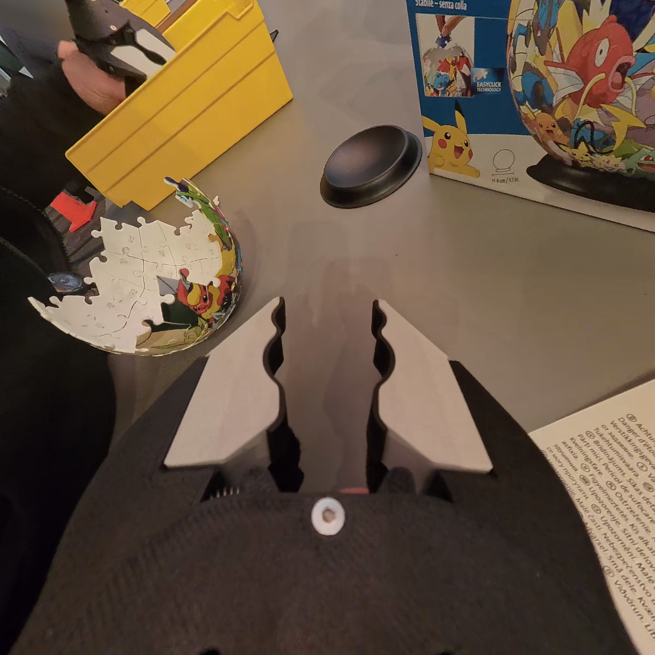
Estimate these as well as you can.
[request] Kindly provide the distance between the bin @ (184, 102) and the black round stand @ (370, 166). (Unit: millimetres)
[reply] 273 mm
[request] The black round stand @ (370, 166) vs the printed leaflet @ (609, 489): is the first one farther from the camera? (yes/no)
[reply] Yes
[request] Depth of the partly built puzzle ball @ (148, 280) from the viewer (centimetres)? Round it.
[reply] 25 cm
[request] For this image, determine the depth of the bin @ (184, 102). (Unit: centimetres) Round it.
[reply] 33 cm
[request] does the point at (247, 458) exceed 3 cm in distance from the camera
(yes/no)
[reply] Yes
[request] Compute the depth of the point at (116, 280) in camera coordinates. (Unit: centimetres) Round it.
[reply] 23 cm
